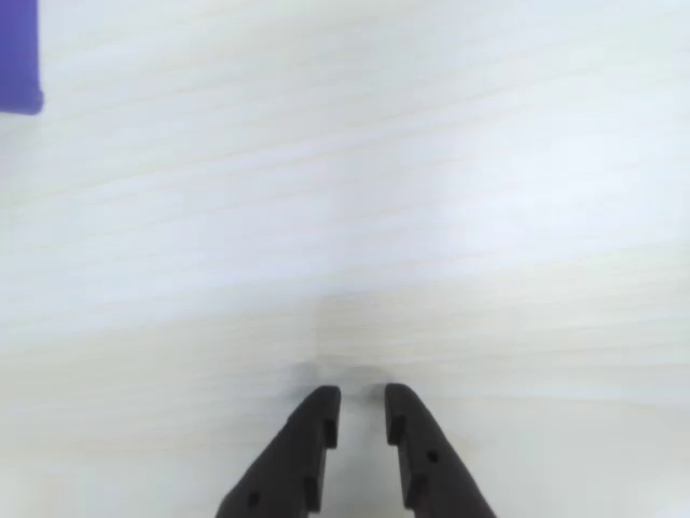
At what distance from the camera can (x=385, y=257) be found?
5.02 inches

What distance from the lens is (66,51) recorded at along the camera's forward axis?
14.5 cm

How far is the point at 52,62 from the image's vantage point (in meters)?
0.145

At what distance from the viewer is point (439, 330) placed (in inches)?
4.95

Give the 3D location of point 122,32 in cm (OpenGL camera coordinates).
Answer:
(-7.2, 9.4, -14.1)

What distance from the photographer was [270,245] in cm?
13.4

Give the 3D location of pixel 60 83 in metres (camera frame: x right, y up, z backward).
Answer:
(-0.099, 0.078, -0.145)

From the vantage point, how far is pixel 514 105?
4.75 inches

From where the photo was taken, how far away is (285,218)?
0.133 m

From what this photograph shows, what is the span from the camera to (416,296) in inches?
4.98

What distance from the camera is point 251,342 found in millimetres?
136
